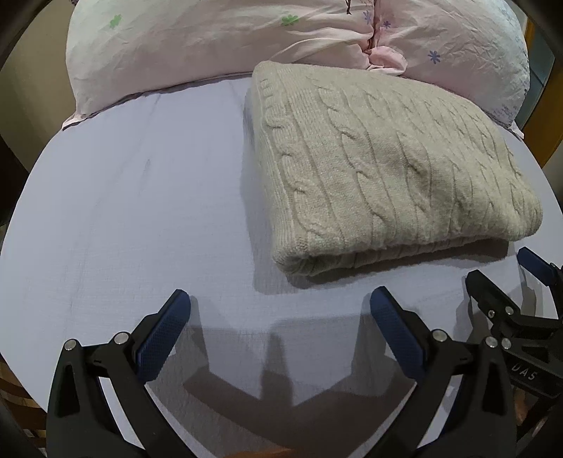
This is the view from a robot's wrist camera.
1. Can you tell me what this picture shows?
A robot's black gripper fingers reach over a pale lilac padded surface with a cream cable-knit item lying on it and white pillows with small printed designs at the back.
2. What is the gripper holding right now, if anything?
It doesn't appear to be holding anything.
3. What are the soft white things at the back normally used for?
Pillows are normally used to rest your head on.
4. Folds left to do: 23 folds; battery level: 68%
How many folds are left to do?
There are 23 folds left to do.
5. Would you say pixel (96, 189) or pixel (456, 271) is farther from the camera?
pixel (96, 189)
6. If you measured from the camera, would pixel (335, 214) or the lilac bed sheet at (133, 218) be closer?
pixel (335, 214)
